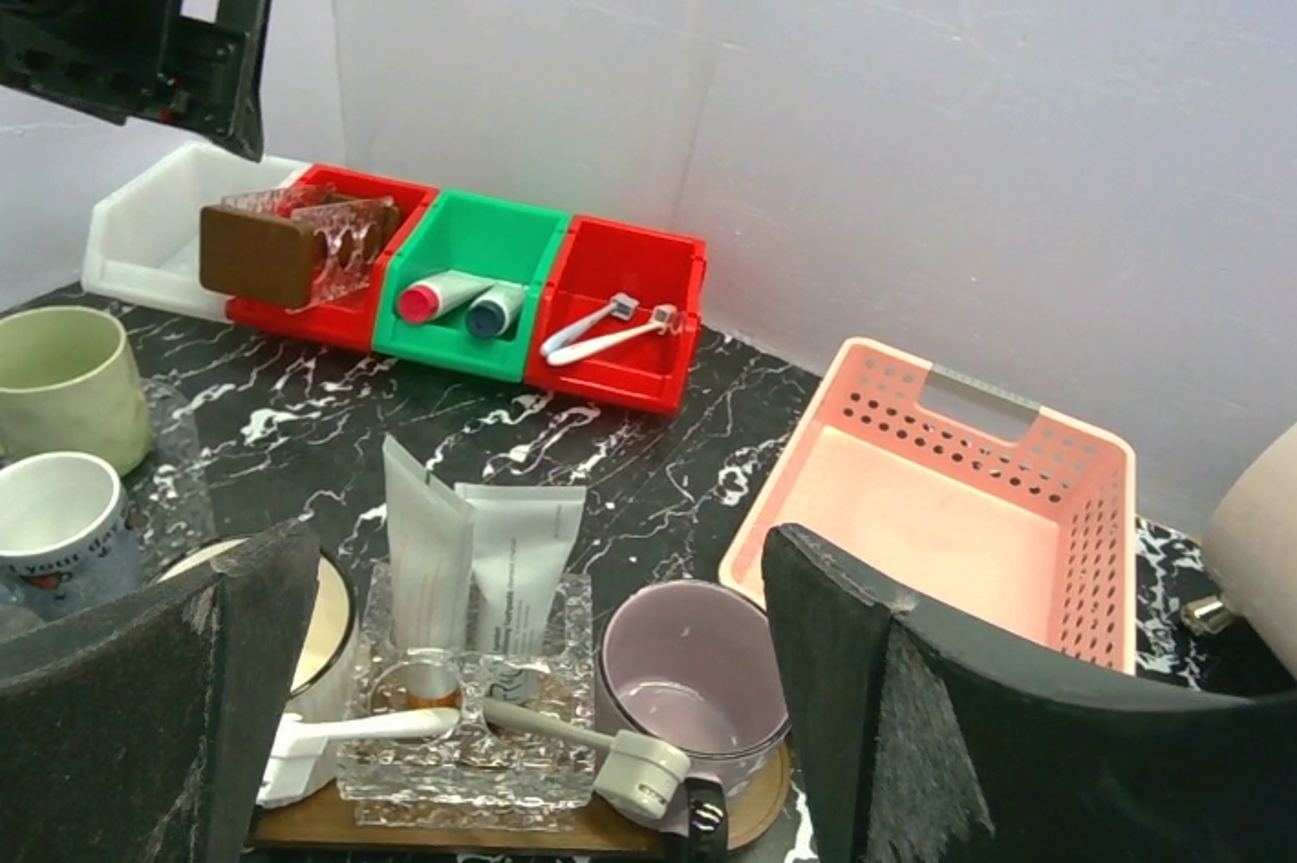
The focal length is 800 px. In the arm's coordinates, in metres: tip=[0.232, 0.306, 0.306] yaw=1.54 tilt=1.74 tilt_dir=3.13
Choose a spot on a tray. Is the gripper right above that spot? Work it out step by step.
Tray: at (315, 823)
Spot straight below the gripper: below the image
Gap right in the image: about -0.085 m
Gap up in the image: about 0.059 m
Image right, in the arm's axes = (cos(yaw), sin(yaw)) = (cos(1.54), sin(1.54)) = (0.031, 1.000)
Image up, in the arm's axes = (-sin(yaw), cos(yaw)) = (-1.000, 0.031)
Move = gap right * image right + gap up * image up = -0.085 * (0.031, 1.000) + 0.059 * (-1.000, 0.031) = (-0.062, -0.083) m
Goal = tip + move = (0.232, 0.306) + (-0.062, -0.083) = (0.170, 0.223) m
Length of the move = sqrt((-0.062)^2 + (-0.083)^2) = 0.104 m
Lined up (within 0.02 m)? 0.104 >= 0.02, so no
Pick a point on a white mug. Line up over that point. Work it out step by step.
White mug: at (55, 494)
Spot straight below the gripper: below the image
Gap right in the image: about -0.243 m
Gap up in the image: about 0.197 m
Image right, in the arm's axes = (cos(yaw), sin(yaw)) = (cos(1.54), sin(1.54)) = (0.031, 1.000)
Image up, in the arm's axes = (-sin(yaw), cos(yaw)) = (-1.000, 0.031)
Move = gap right * image right + gap up * image up = -0.243 * (0.031, 1.000) + 0.197 * (-1.000, 0.031) = (-0.205, -0.237) m
Goal = tip + move = (0.232, 0.306) + (-0.205, -0.237) = (0.027, 0.069) m
Length of the move = sqrt((-0.205)^2 + (-0.237)^2) = 0.313 m
Lined up before moving (within 0.02 m)? 0.313 >= 0.02, so no
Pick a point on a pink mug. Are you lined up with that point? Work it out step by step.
Pink mug: at (686, 653)
Spot straight below the gripper: below the image
Gap right in the image: about 0.085 m
Gap up in the image: about 0.132 m
Image right, in the arm's axes = (cos(yaw), sin(yaw)) = (cos(1.54), sin(1.54)) = (0.031, 1.000)
Image up, in the arm's axes = (-sin(yaw), cos(yaw)) = (-1.000, 0.031)
Move = gap right * image right + gap up * image up = 0.085 * (0.031, 1.000) + 0.132 * (-1.000, 0.031) = (-0.129, 0.089) m
Goal = tip + move = (0.232, 0.306) + (-0.129, 0.089) = (0.103, 0.395) m
Length of the move = sqrt((-0.129)^2 + 0.089^2) = 0.157 m
Lined up (within 0.02 m)? 0.157 >= 0.02, so no
